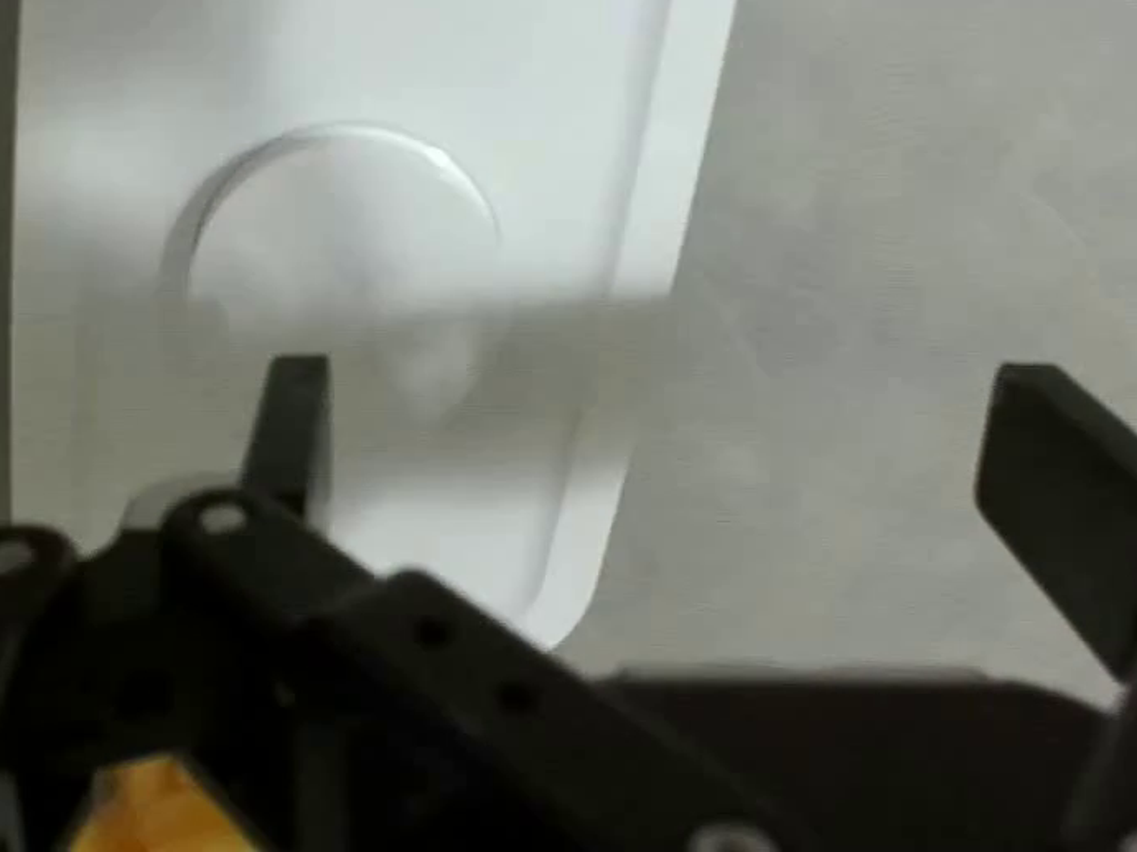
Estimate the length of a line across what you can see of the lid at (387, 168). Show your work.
True size ≈ 10.6 cm
Endpoints: (17, 88), (685, 233)
Size in the image = √((685 − 17)² + (233 − 88)²) = 684 px
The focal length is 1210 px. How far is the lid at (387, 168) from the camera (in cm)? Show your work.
Depth = focal length × true size ÷ size in the image = 1210 × 10.6 ÷ 684 = 18.8 cm
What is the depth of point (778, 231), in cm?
23.8
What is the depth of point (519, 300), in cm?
20.2
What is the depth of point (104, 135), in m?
0.186
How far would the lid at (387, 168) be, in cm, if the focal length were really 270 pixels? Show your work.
Depth = focal length × true size ÷ size in the image = 270 × 10.6 ÷ 684 = 4.2 cm
